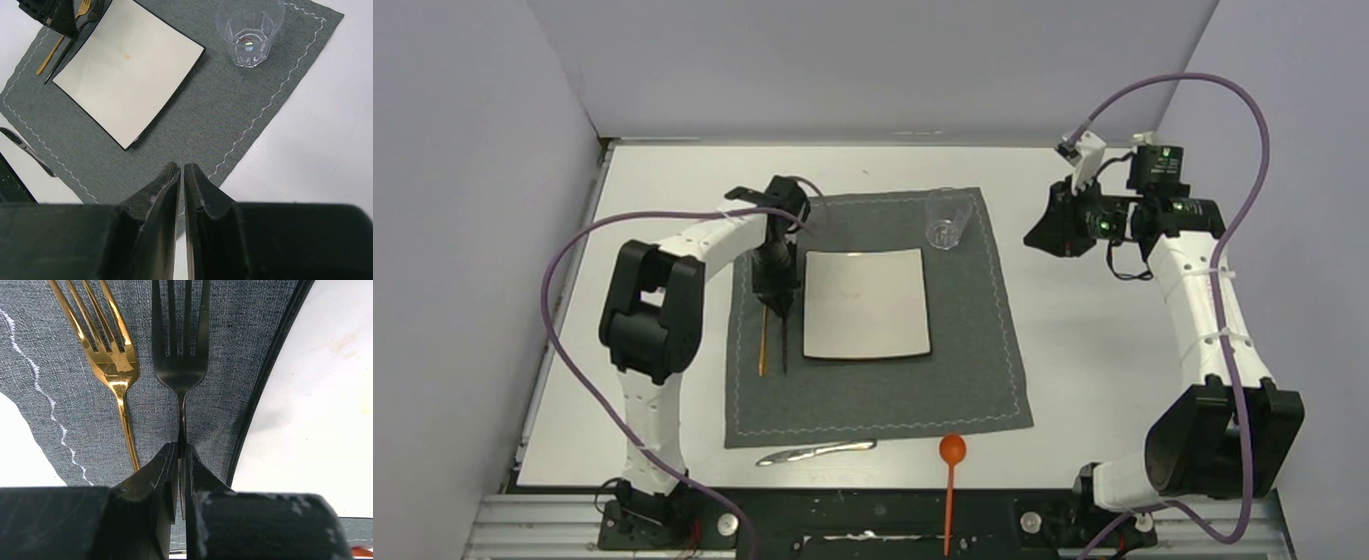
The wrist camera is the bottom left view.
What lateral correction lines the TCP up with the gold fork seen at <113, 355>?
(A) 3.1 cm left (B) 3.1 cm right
A
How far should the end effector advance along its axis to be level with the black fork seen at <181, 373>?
0.7 cm
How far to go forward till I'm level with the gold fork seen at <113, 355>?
0.9 cm
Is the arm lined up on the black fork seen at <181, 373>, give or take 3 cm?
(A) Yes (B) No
B
